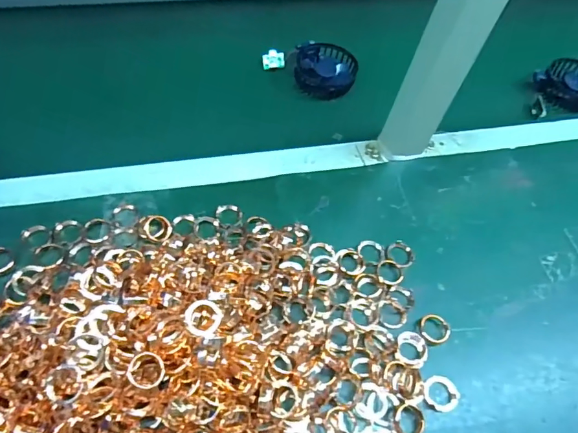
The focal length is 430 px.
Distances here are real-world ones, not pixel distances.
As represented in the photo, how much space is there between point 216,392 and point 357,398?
12.0 centimetres

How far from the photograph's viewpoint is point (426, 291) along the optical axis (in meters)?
0.44

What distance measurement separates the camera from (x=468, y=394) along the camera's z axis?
0.39 m

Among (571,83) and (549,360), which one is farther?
(571,83)

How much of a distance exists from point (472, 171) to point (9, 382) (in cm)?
51.1

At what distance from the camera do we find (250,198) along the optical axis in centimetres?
47.1

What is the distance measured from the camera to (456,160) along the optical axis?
535 millimetres

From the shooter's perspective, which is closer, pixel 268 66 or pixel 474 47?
pixel 474 47

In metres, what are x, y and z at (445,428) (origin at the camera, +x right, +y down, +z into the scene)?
(0.132, 0.179, 0.370)

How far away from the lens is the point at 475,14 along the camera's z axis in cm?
37.8

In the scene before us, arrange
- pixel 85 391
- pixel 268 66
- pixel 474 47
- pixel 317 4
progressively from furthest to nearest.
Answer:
pixel 317 4 > pixel 268 66 > pixel 474 47 > pixel 85 391

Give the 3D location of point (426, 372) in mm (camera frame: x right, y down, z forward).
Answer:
(125, 142, 398)

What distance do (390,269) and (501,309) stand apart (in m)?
0.11

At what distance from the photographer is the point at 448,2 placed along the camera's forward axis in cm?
38.2

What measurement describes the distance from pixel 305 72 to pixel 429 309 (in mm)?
364

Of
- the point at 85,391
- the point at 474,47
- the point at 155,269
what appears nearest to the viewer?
the point at 85,391

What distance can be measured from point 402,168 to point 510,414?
0.27 meters

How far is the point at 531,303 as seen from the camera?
443 millimetres

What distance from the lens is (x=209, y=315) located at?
0.36 m

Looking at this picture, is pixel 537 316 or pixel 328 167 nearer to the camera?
pixel 537 316

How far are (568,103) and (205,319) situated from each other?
2.008 feet

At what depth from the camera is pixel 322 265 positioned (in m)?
0.42

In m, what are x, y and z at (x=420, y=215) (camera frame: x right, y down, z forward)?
(0.145, -0.001, 0.484)
